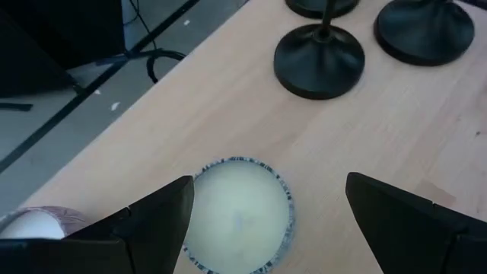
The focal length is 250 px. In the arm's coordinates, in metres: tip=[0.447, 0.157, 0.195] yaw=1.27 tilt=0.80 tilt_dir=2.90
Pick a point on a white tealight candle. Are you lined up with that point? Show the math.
White tealight candle: at (240, 215)
Going straight down, the gripper lands at: (266, 203)
Error right in the picture ≈ -0.015 m
Error up in the picture ≈ -0.010 m
Picture right, in the arm's axes = (cos(yaw), sin(yaw)) = (cos(1.27), sin(1.27)) = (0.296, 0.955)
Picture up, in the arm's axes = (-sin(yaw), cos(yaw)) = (-0.955, 0.296)
Move = error right × picture right + error up × picture up = -0.015 × (0.296, 0.955) + (-0.010) × (-0.955, 0.296) = (0.005, -0.017) m
New position = tip + move = (0.447, 0.157) + (0.005, -0.017) = (0.452, 0.140) m
Distance to move = √(0.005² + (-0.017)²) = 0.018 m
Lined up (within 0.02 m)? 0.018 < 0.02, so yes
